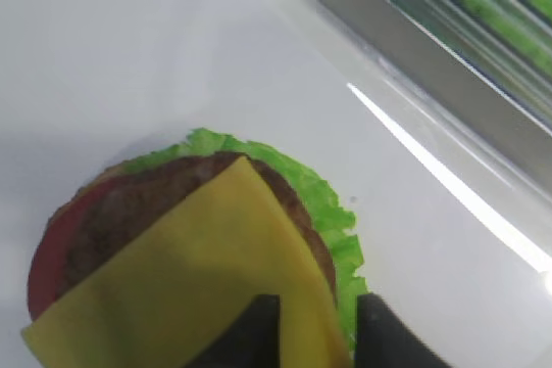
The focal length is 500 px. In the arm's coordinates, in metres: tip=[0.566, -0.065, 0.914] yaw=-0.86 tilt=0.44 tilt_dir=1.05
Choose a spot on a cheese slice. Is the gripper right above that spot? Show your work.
Cheese slice: at (167, 295)
Where the gripper would land: (333, 313)
Gap right in the image ≈ -0.053 m
Gap up in the image ≈ 0.005 m
Image right, in the arm's axes = (cos(yaw), sin(yaw)) = (cos(-0.86), sin(-0.86)) = (0.652, -0.758)
Image up, in the arm's axes = (-sin(yaw), cos(yaw)) = (0.758, 0.652)
Move = gap right · image right + gap up · image up = -0.053 · (0.652, -0.758) + 0.005 · (0.758, 0.652) = (-0.031, 0.043) m
New position = tip + move = (0.566, -0.065) + (-0.031, 0.043) = (0.535, -0.022) m
Distance to move = √((-0.031)² + 0.043²) = 0.053 m
Lined up (within 0.02 m)? 0.053 ≥ 0.02, so no
